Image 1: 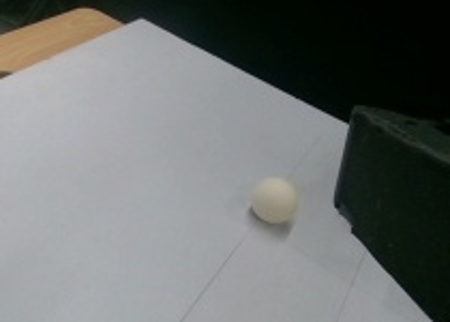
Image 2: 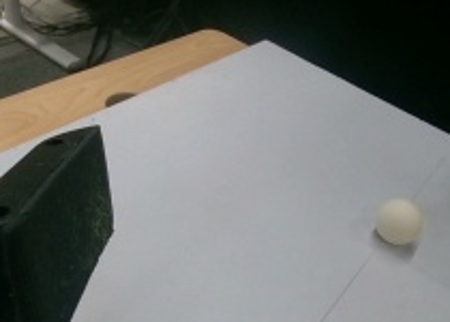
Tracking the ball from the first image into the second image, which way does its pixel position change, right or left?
right

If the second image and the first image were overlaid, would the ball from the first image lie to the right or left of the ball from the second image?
left

